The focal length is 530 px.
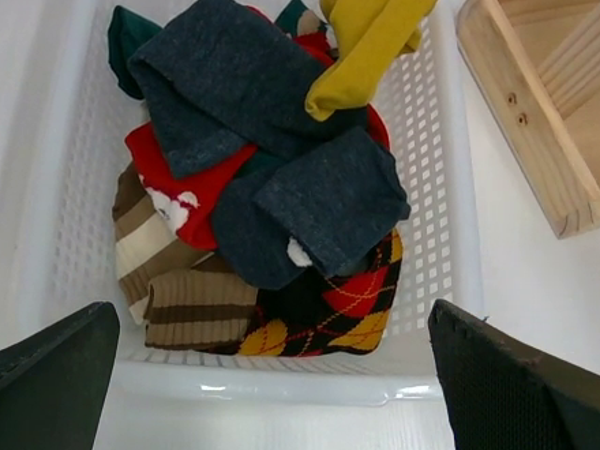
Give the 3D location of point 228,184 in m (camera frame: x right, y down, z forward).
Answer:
(-0.047, -0.026, 0.349)

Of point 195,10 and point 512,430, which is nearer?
point 512,430

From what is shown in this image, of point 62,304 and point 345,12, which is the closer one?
point 62,304

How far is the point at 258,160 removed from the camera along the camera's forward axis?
14.55 inches

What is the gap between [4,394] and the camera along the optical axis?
0.279 ft

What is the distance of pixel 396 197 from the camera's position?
0.363 meters

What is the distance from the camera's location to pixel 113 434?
13.69 inches

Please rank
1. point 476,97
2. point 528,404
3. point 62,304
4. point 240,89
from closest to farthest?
point 528,404, point 62,304, point 240,89, point 476,97

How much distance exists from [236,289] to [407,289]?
4.73 inches

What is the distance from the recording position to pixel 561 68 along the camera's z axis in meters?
0.451

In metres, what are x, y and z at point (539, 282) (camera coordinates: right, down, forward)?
(0.201, 0.049, 0.459)

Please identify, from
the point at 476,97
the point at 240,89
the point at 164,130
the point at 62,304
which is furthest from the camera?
the point at 476,97

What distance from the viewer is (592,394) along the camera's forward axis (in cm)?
8.5

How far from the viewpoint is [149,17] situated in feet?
1.408

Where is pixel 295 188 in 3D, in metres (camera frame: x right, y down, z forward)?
(-0.003, -0.022, 0.329)

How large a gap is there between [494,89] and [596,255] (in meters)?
0.174

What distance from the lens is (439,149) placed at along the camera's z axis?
14.89 inches

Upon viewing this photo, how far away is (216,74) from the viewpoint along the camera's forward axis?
341mm

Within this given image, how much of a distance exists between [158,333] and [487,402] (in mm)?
256

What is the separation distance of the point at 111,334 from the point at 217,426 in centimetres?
24.9

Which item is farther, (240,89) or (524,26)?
(524,26)

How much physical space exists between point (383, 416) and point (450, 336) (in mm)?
281

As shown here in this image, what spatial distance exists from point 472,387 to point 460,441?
0.018m
